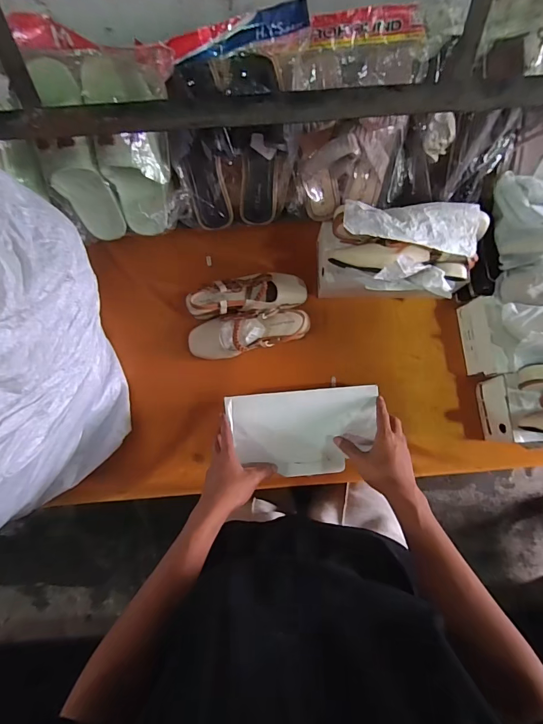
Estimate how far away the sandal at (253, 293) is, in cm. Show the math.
Endpoints: (185, 304), (306, 286)
True span ≈ 23.5 cm
Span in pixels = √((306 - 185)² + (304 - 286)²) = 122 px
Focal length ≈ 370 px
Distance from the camera = focal length × true span / span in pixels = 370 × 23.5 / 122 = 71.3 cm
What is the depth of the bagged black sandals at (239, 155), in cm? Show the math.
Endpoints: (228, 56), (228, 227)
True span ≈ 26.7 cm
Span in pixels = 227 - 56 = 171 px
Distance from the camera = focal length × true span / span in pixels = 370 × 26.7 / 171 = 57.8 cm
